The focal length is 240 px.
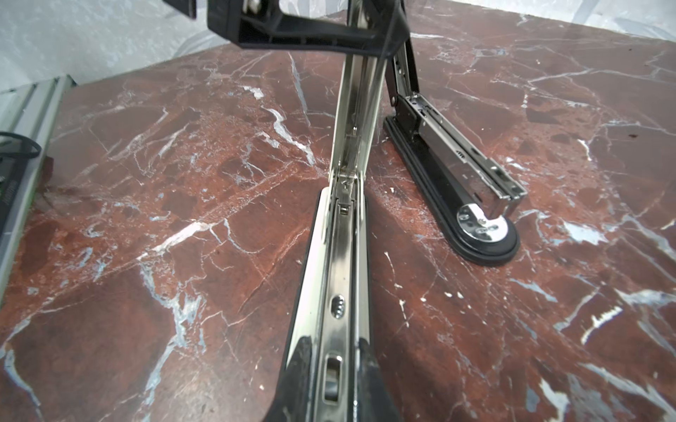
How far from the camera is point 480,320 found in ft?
0.411

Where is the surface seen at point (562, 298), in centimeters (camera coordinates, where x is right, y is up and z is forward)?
(12.6, -4.3, 12.8)

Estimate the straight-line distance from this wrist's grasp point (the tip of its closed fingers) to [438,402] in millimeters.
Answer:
59

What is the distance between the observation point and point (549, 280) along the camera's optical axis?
0.135 m

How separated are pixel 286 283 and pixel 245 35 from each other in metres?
0.124

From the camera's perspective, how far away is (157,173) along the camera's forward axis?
0.224 metres

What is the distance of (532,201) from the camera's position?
16.9 cm

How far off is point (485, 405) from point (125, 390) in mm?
171

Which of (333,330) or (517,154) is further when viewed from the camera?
(517,154)

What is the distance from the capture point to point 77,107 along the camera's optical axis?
328mm

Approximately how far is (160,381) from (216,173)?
0.150 metres

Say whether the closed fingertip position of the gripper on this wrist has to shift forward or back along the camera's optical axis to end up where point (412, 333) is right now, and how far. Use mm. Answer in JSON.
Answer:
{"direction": "forward", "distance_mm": 30}

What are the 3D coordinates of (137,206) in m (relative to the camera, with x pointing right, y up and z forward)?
(-0.159, 0.005, 0.198)

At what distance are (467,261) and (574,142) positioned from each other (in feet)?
0.526

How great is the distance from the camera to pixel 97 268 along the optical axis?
0.164m

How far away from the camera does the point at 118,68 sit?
434 millimetres

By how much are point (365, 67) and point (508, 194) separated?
0.100m

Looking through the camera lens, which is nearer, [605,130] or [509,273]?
[509,273]

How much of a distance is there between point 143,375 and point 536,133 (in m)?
0.329

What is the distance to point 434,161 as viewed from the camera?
186mm

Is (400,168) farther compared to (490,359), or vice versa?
(400,168)

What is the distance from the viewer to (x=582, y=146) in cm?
19.8

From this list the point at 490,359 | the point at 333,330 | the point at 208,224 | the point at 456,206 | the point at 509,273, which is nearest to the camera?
the point at 333,330

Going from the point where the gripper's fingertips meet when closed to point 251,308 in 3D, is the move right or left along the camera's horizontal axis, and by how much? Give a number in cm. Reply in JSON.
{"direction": "left", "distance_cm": 4.4}

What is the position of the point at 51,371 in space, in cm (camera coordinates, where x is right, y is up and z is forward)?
(-14.8, -7.9, 12.7)

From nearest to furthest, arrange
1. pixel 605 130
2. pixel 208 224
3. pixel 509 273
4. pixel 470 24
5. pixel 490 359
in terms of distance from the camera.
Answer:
pixel 490 359 < pixel 509 273 < pixel 208 224 < pixel 605 130 < pixel 470 24

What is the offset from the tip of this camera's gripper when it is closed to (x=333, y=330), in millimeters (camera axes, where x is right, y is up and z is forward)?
(3, 9, -5)
